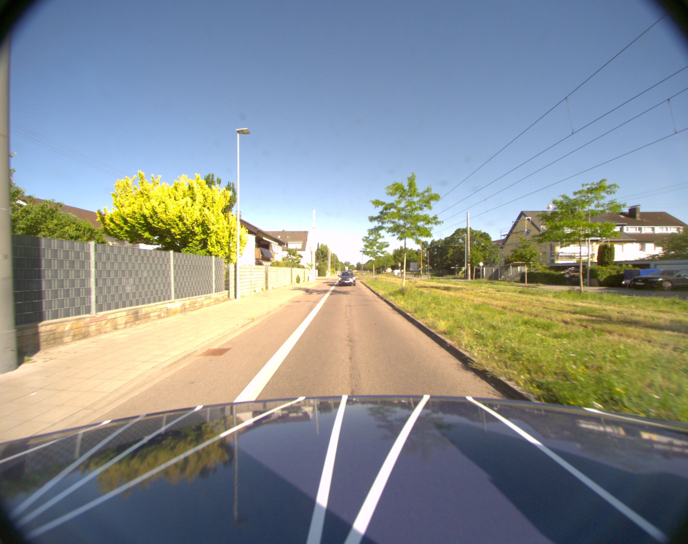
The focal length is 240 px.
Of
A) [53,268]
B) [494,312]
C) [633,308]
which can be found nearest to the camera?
[53,268]

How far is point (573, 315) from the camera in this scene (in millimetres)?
8068

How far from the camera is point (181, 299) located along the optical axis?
336 inches

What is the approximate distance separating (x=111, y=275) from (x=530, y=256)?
108 feet

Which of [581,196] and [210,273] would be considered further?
[581,196]

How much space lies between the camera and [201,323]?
7480mm

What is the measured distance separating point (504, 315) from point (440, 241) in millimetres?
65596

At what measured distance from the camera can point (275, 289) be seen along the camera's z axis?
1963 cm

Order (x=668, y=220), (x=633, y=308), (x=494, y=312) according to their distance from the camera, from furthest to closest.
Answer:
(x=668, y=220) → (x=633, y=308) → (x=494, y=312)

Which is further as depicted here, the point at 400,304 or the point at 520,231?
the point at 520,231

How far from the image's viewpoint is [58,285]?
490 centimetres

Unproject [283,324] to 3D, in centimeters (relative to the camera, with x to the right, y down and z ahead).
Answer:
(-206, 166, 801)

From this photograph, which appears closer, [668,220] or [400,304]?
[400,304]

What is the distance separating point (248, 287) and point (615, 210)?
2015cm

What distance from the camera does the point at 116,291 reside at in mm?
6123

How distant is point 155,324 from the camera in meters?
7.16

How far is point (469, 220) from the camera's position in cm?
4053

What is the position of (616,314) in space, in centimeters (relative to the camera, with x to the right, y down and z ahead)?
(948, 140, 843)

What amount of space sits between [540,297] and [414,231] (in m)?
8.27

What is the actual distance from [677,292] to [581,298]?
49.9 ft

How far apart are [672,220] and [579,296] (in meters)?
50.0

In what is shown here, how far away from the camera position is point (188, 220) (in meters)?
11.9

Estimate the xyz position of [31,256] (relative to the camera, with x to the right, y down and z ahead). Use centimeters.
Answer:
(-578, -33, 446)
